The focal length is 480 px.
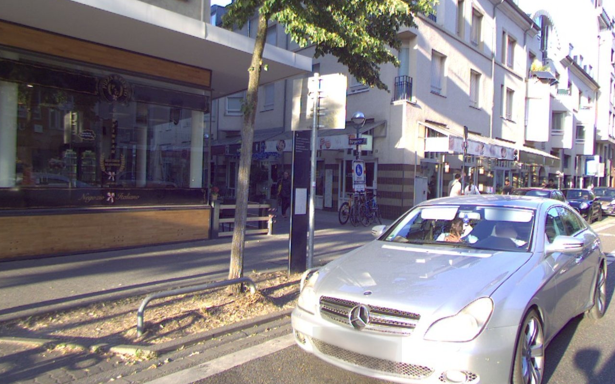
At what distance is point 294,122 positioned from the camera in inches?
286

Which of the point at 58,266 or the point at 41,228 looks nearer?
the point at 58,266

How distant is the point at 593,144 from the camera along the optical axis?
40003mm

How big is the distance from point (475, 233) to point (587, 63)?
140 feet

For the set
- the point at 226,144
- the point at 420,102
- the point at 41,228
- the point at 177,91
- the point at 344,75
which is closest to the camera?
the point at 344,75

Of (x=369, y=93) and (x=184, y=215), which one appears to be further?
(x=369, y=93)

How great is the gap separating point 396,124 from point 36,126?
42.5 ft

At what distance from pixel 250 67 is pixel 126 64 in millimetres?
3828

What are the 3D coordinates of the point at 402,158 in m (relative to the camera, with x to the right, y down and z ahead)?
(3.43, -1.16, 17.49)

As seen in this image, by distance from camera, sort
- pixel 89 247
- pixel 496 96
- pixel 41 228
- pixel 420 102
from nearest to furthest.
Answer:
pixel 41 228, pixel 89 247, pixel 420 102, pixel 496 96

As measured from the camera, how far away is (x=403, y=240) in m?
4.57

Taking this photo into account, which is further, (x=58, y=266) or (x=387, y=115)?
(x=387, y=115)

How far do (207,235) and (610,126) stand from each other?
47.0 m

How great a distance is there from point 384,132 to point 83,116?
11318mm

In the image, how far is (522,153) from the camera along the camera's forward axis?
23.8m

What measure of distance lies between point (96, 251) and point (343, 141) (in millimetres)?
11371

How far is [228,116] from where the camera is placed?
2809 centimetres

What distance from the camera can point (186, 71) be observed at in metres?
9.88

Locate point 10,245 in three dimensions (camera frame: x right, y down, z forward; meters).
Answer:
(-4.70, 0.82, 7.44)

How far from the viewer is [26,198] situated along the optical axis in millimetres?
7593

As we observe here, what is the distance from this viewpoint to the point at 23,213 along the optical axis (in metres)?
7.50

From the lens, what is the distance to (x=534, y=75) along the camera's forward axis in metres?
28.7

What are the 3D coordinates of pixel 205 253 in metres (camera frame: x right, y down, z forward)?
(-1.90, 1.10, 8.84)
